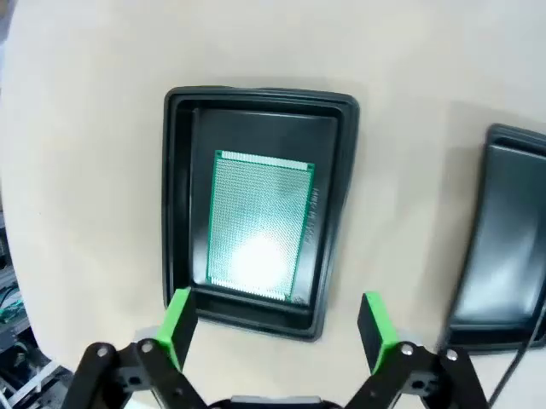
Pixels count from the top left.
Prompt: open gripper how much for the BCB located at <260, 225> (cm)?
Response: 8.1 cm, roughly.

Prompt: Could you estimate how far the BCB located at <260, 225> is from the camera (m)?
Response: The BCB located at <260, 225> sits about 0.249 m away.

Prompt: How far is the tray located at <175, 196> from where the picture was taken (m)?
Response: The tray located at <175, 196> sits about 0.234 m away.

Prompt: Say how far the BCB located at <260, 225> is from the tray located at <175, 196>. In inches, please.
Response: Straight line: 2.9 in.

